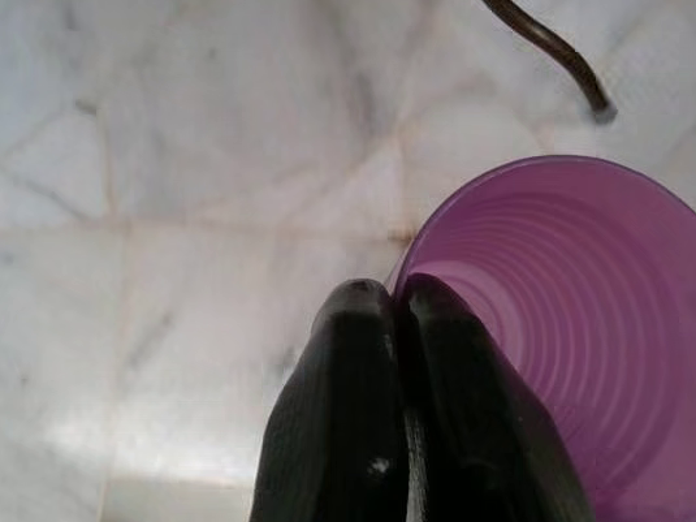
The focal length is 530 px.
(1) Now find how far the spot at (669, 1) is from the purple cup at (606, 339). Report lengths in inches. A rough figure will do. Just the number.
Solution: 34
(2) How far away does the purple cup at (606, 339) sit from the point where this was shot (inches)? A rough figure will do. Just the number.
Solution: 5
(3) The spot at (669, 1) and the spot at (0, 363): which one is nearer to the camera?
Solution: spot at (0, 363)
